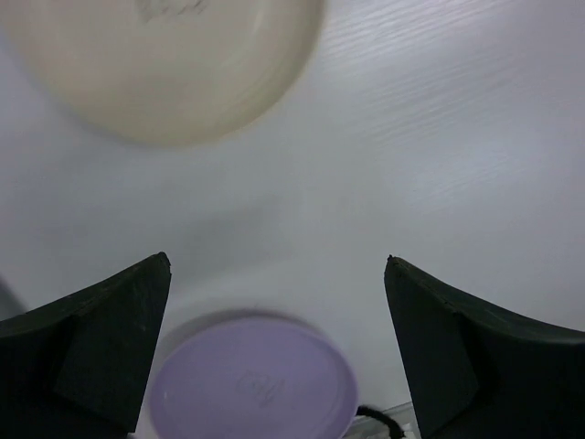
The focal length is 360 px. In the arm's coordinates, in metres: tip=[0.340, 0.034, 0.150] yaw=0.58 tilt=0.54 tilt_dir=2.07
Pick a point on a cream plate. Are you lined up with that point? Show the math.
Cream plate: at (165, 72)
Where the gripper would land: (278, 185)
Offset right in the image ≈ -0.075 m
Offset up in the image ≈ 0.083 m
Image right, in the arm's axes = (cos(yaw), sin(yaw)) = (cos(0.58), sin(0.58)) = (0.836, 0.548)
Image up, in the arm's axes = (-sin(yaw), cos(yaw)) = (-0.548, 0.836)
Move = offset right × image right + offset up × image up = -0.075 × (0.836, 0.548) + 0.083 × (-0.548, 0.836) = (-0.108, 0.028) m
Target = tip + move = (0.340, 0.034) + (-0.108, 0.028) = (0.232, 0.062) m
Length of the move = √((-0.108)² + 0.028²) = 0.112 m
Lined up (within 0.02 m)? 0.112 ≥ 0.02, so no
